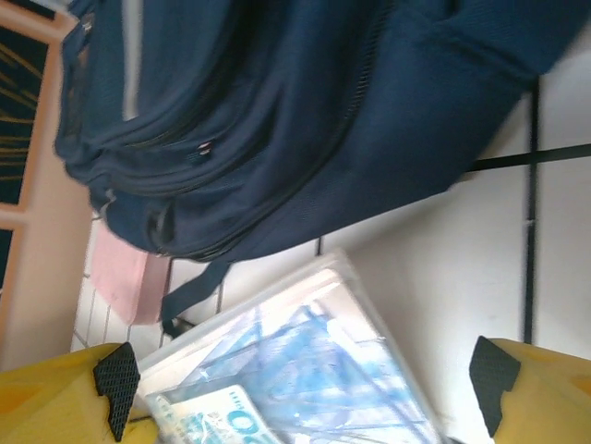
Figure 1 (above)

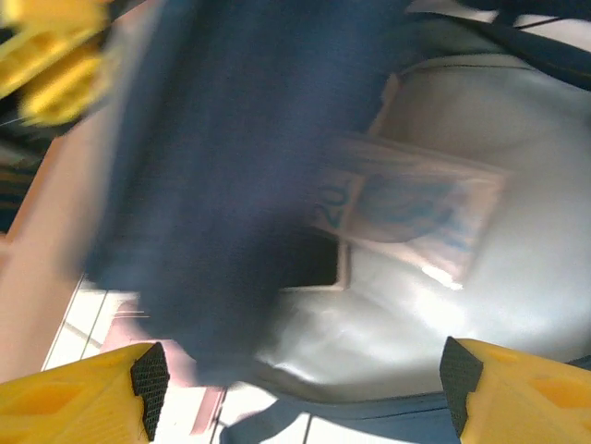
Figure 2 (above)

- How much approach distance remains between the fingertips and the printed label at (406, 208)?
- around 19.4 centimeters
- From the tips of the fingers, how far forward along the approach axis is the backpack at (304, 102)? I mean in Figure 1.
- around 5.0 centimeters
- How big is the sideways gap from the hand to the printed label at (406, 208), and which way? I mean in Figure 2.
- right 8.5 centimeters
